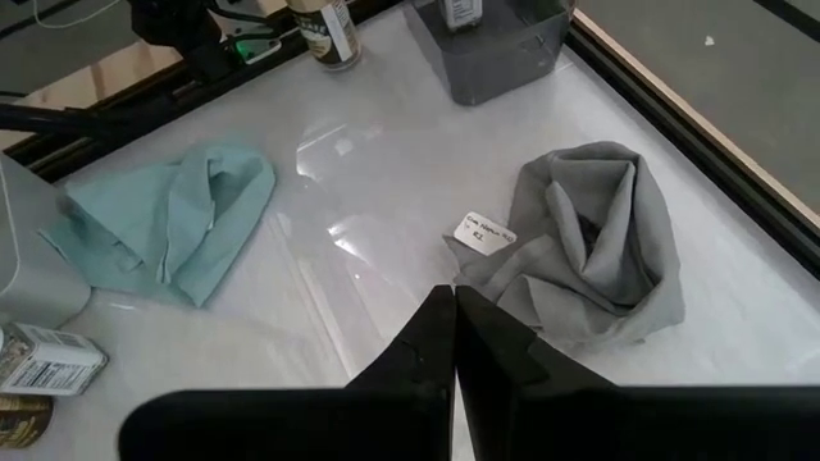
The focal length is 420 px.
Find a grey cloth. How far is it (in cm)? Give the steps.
Location: (582, 279)
Edge pixels: (458, 282), (671, 226)
Size in pixels = √((671 - 458)² + (282 - 226)²) = 220 px
True size ≈ 16.5 cm
Depth = focal length × true size / size in pixels = 420 × 16.5 / 220 = 31.5 cm
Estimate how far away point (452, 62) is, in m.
0.395
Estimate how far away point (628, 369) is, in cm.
32.3
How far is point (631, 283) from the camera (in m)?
0.298
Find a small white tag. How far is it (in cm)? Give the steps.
Location: (484, 236)
Edge pixels: (461, 224), (505, 246)
Size in pixels = √((505 - 461)² + (246 - 224)²) = 49 px
True size ≈ 4.5 cm
Depth = focal length × true size / size in pixels = 420 × 4.5 / 49 = 38.6 cm
